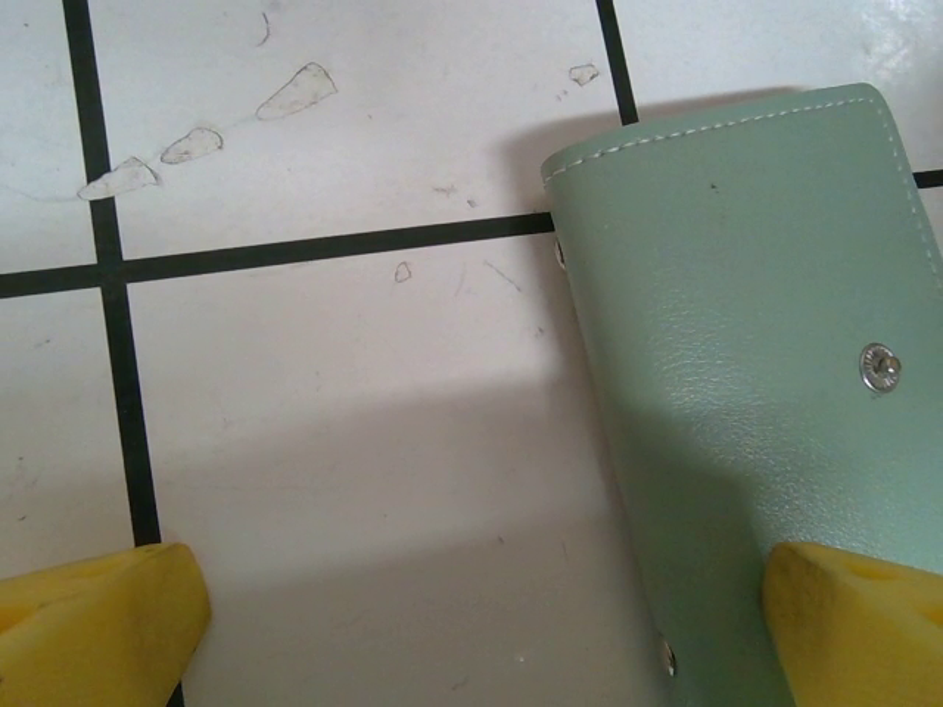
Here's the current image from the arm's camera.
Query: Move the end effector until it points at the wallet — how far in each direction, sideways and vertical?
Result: right by 4.7 centimeters, up by 4.3 centimeters
